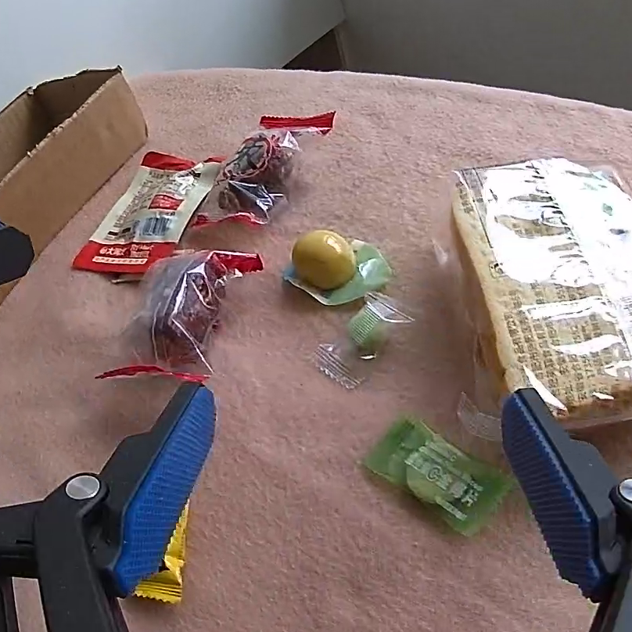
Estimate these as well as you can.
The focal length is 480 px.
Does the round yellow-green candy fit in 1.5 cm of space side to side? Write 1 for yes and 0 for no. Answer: 0
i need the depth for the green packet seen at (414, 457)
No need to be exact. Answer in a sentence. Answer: The green packet seen at (414, 457) is at a depth of 15 cm.
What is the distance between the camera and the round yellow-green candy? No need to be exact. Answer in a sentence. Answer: Measured from the camera, the round yellow-green candy is 21 cm away.
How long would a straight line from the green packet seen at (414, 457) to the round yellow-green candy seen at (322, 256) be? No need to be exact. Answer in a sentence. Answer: Measured in 3D, the distance from the green packet seen at (414, 457) to the round yellow-green candy seen at (322, 256) is 10 cm.
